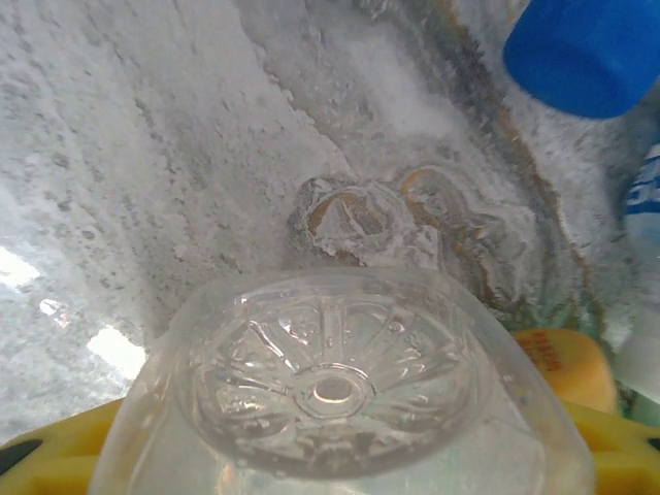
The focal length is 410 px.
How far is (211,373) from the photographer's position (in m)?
0.083

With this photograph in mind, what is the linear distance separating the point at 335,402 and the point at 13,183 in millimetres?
85

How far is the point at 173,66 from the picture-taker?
91 millimetres

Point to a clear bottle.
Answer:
(331, 393)

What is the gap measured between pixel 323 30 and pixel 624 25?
6.2 cm

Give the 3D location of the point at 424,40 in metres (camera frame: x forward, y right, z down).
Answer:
(0.103, 0.023, -0.053)

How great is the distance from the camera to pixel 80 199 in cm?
9.3

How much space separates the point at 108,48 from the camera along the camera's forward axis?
0.088m

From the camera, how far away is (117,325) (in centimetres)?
10.1

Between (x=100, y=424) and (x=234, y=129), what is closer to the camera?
(x=100, y=424)

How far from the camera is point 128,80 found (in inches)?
3.55

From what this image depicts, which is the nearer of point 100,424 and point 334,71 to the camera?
point 100,424

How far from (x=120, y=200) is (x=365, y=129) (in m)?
0.062

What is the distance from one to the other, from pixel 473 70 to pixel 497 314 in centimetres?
7.2

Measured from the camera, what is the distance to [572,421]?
69mm

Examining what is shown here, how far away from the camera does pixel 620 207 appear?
0.128 m

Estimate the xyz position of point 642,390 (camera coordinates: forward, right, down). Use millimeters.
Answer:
(100, 77, 36)
